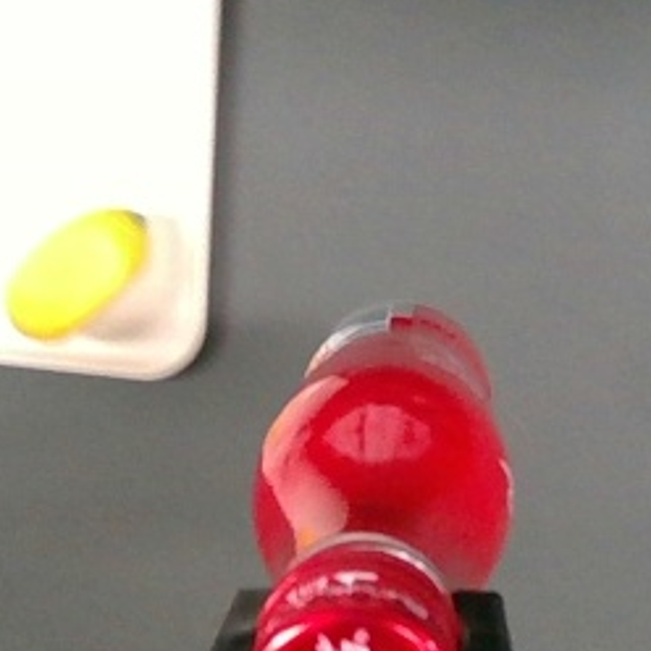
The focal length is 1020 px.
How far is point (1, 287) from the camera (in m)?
0.54
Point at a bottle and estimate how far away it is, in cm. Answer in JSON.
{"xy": [384, 468], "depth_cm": 17.3}
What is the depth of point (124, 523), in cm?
55.7
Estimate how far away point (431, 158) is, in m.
0.51
